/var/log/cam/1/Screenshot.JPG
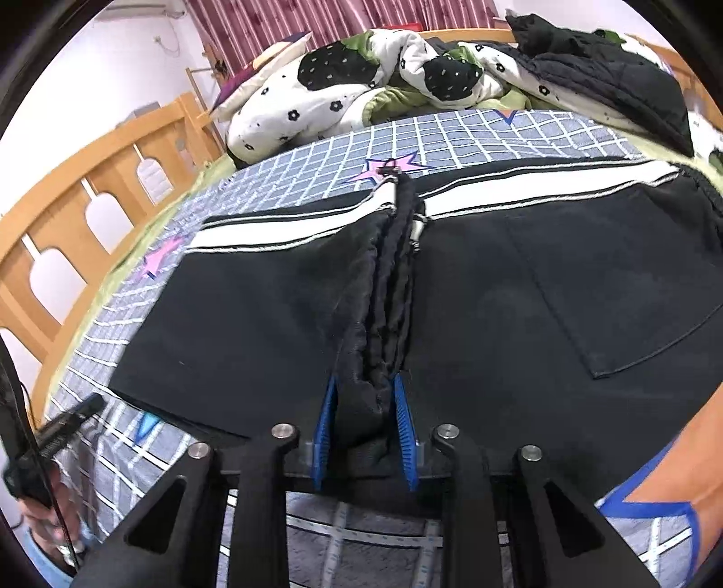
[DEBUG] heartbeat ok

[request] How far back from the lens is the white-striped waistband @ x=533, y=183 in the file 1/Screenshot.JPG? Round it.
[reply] Approx. 20 centimetres.
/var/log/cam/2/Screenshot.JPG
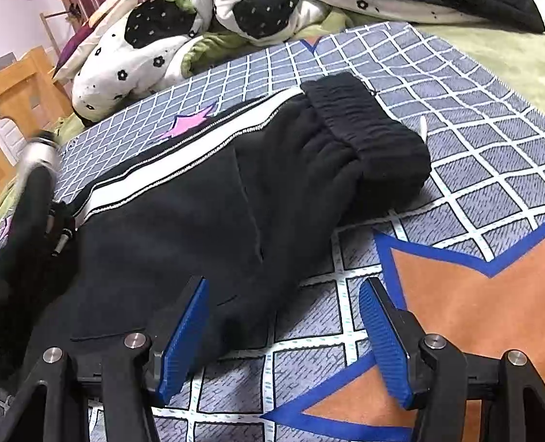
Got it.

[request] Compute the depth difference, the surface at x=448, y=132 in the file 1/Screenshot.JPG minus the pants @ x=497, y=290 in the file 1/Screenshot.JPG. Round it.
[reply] Approx. 23 centimetres.
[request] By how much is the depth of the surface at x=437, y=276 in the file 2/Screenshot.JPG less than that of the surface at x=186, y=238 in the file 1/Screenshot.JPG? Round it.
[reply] 29 centimetres.
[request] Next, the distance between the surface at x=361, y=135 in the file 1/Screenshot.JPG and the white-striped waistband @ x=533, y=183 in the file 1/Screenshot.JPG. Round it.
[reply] Approx. 38 centimetres.
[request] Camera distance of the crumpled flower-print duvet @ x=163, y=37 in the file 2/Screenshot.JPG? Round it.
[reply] Approx. 55 centimetres.
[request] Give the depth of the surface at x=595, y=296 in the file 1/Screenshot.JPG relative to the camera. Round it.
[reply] Approx. 13 centimetres.
